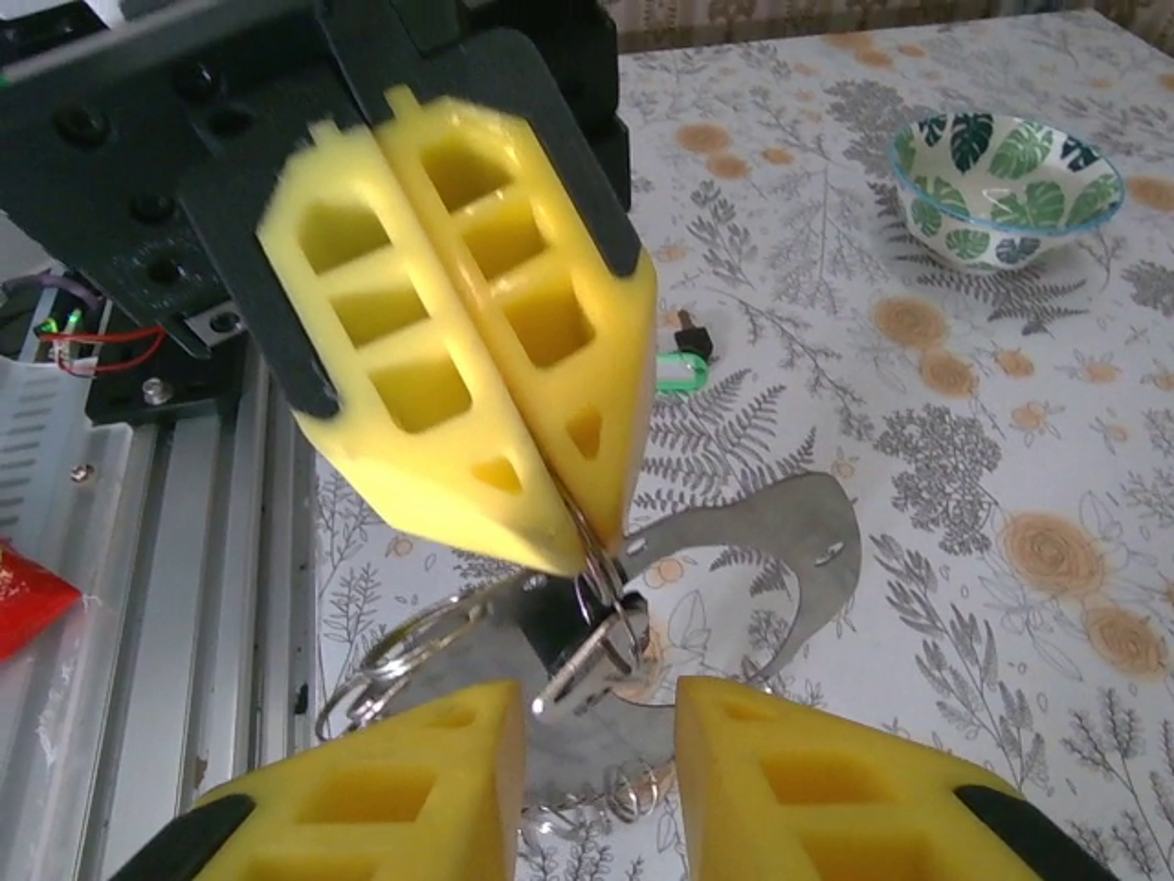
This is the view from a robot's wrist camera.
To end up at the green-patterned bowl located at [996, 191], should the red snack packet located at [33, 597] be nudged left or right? Right
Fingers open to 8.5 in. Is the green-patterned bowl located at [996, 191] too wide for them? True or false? False
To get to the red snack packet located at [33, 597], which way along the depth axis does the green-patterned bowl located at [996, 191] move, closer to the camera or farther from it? Closer
